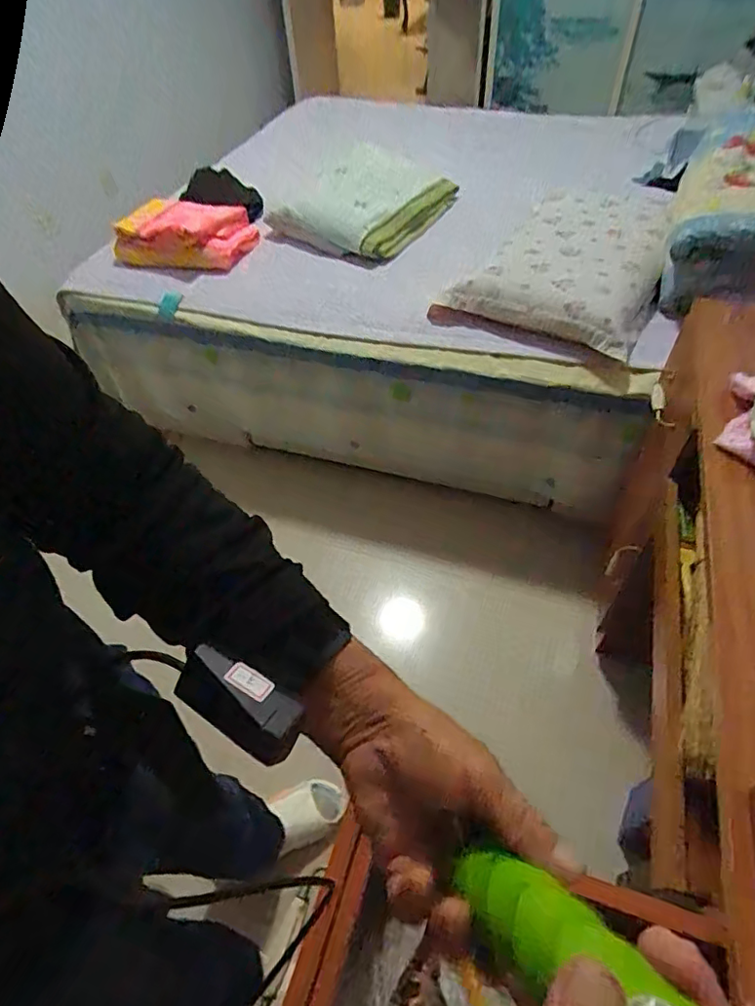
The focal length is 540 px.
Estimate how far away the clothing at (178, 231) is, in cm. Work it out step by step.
Opposite edges: (114, 231), (260, 239)
Actual span ≈ 40.1 cm
Span in the image = √((260 - 114)² + (239 - 231)²) = 146 px
Depth = focal length · actual span / span in the image = 540 · 40.1 / 146 = 148.3 cm
